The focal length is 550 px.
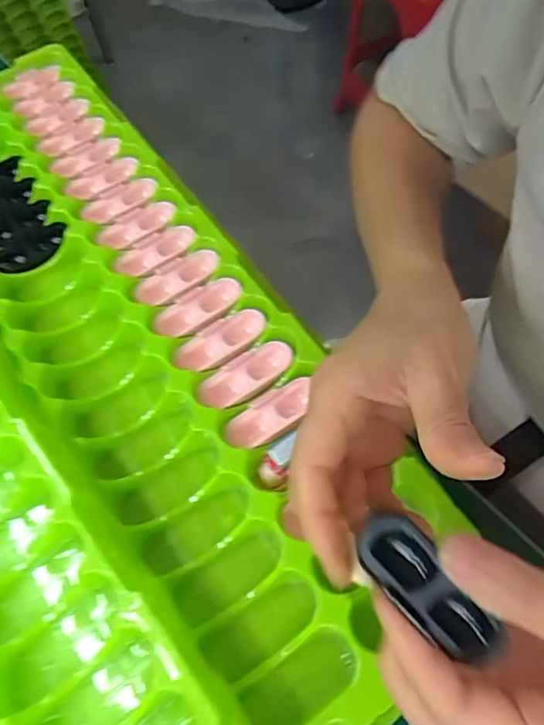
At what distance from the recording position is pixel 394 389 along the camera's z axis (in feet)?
0.721

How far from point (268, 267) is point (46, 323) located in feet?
3.431

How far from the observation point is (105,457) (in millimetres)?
340

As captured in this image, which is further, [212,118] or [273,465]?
[212,118]

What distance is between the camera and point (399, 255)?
0.266m

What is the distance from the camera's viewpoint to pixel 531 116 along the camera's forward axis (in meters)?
0.255

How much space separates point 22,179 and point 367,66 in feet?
4.616

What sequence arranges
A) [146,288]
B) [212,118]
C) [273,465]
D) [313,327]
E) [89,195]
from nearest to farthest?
[273,465]
[146,288]
[89,195]
[313,327]
[212,118]

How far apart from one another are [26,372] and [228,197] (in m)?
1.227

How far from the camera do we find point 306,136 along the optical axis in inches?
61.99

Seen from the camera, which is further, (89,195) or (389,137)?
(89,195)

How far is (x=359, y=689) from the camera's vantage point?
24.1 centimetres

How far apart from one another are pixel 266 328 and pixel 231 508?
11.4 cm

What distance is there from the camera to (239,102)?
1.824 m

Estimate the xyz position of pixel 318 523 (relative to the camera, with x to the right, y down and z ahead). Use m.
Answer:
(0.017, 0.058, 0.198)

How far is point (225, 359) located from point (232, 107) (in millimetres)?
1689

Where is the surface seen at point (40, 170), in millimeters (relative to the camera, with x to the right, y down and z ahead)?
(-184, -152, 433)

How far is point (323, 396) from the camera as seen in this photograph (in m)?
0.215

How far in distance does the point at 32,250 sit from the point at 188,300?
0.137m

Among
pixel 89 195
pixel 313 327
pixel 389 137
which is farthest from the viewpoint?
pixel 313 327

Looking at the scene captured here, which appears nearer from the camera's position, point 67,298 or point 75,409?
point 75,409

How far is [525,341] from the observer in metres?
0.315

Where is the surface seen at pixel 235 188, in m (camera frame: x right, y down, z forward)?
(-0.101, -0.477, 1.497)
